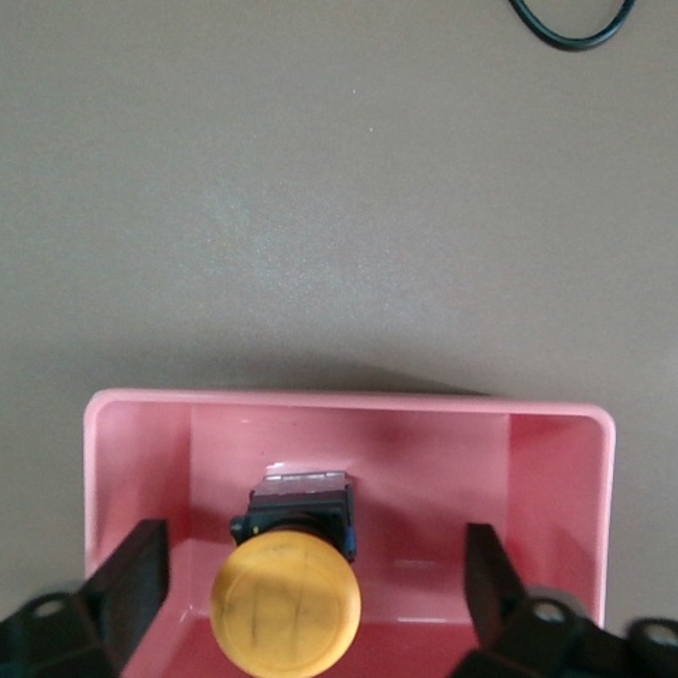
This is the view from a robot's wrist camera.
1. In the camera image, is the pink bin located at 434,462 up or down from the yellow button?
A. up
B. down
A
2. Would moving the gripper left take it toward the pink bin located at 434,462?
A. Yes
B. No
B
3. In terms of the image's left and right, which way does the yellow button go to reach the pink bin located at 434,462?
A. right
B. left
A
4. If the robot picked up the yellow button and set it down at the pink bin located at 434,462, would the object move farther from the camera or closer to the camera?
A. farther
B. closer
A
